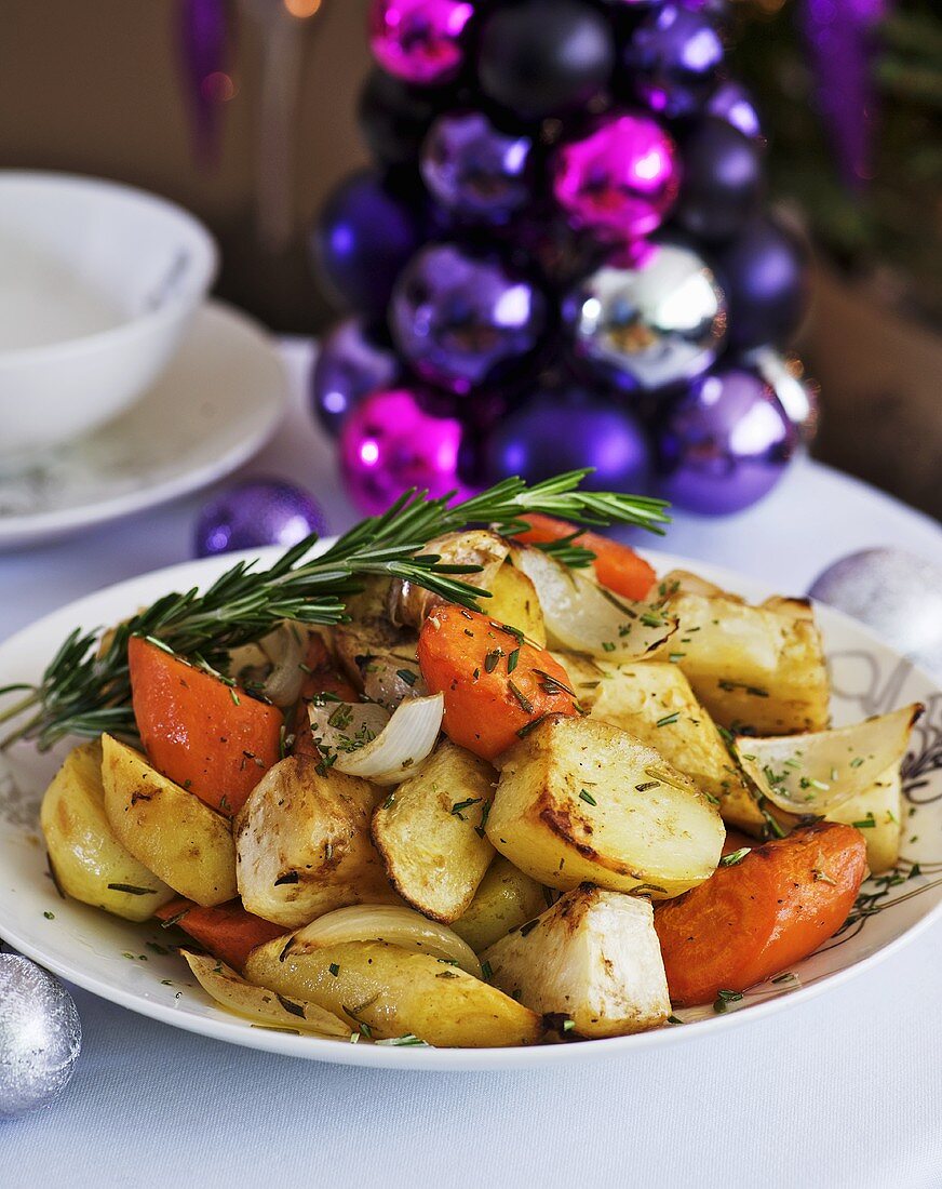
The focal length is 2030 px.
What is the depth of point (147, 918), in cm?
56.8
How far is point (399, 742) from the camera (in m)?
0.55
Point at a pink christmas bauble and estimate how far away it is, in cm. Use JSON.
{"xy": [400, 451], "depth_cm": 77.8}
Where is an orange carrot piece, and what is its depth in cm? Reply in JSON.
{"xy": [762, 912], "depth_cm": 54.2}
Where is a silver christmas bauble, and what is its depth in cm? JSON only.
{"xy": [648, 319], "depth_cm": 74.0}
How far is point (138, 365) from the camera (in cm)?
79.3
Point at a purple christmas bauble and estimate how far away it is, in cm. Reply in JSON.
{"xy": [570, 441], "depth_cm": 75.0}
